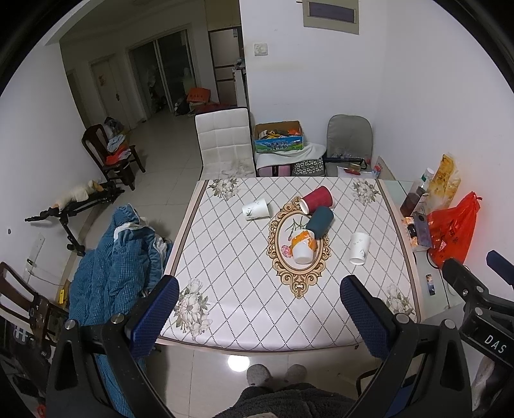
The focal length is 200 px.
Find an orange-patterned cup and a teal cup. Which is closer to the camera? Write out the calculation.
Orange-patterned cup: at (303, 247), depth ≈ 58.6 cm
Teal cup: at (320, 222), depth ≈ 65.1 cm
Comparison: 58.6 < 65.1
Answer: orange-patterned cup
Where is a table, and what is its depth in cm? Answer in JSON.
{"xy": [244, 328], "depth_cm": 49.8}
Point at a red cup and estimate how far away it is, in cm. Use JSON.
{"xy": [317, 199], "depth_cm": 70.7}
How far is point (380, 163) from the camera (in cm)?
127.5
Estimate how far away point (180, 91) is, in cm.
353.0
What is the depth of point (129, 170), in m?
2.069
